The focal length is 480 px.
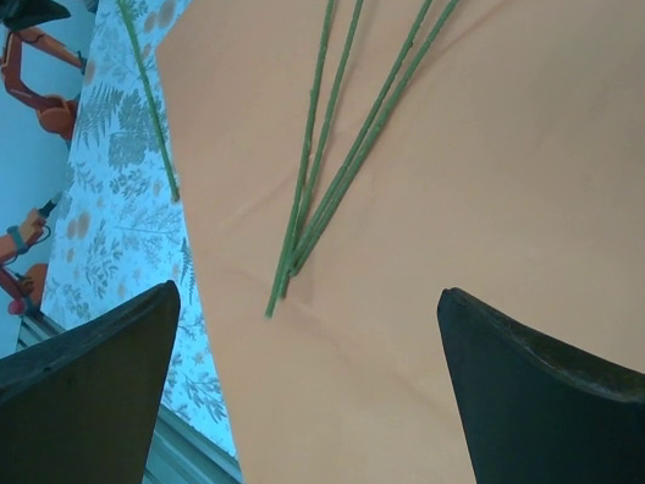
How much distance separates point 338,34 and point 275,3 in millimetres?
98

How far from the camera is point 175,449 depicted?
0.46 m

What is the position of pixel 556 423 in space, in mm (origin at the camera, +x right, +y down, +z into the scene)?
(38, 30, 79)

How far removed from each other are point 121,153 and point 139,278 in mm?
177

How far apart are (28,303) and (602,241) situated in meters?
0.84

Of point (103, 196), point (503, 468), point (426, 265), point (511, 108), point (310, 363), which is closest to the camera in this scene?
point (503, 468)

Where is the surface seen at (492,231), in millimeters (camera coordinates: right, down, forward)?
(98, -6, 278)

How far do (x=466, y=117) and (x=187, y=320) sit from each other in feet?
1.04

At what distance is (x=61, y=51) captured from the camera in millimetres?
758

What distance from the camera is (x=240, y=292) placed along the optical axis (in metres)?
0.42

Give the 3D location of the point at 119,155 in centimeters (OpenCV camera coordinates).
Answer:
(-26.4, -11.2, 61.3)

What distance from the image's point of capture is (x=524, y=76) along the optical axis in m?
0.28

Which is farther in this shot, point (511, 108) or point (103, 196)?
point (103, 196)

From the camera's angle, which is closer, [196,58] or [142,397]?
[142,397]

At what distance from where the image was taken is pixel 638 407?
6.0 cm

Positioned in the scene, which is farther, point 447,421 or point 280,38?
point 280,38

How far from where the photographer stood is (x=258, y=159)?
0.42m

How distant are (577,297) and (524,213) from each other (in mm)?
52

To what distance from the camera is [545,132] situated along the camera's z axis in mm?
265

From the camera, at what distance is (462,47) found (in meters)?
0.30

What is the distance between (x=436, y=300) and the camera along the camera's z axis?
0.30 m

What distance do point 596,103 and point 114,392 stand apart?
26.0 cm

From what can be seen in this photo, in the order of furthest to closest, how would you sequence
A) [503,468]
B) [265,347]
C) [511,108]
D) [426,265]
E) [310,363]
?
[265,347]
[310,363]
[426,265]
[511,108]
[503,468]
